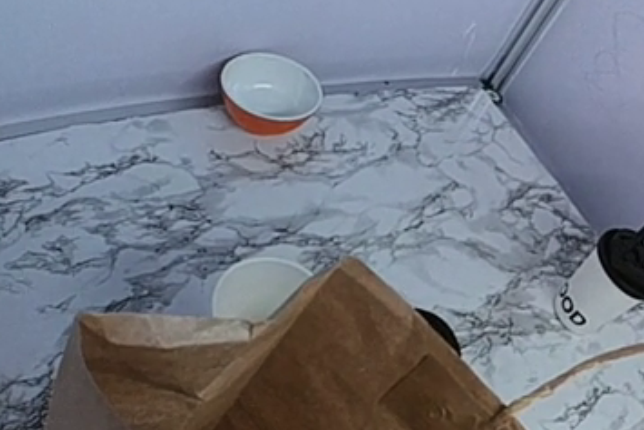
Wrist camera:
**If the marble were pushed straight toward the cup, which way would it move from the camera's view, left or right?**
right

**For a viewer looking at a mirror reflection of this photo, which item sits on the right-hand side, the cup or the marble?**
the marble

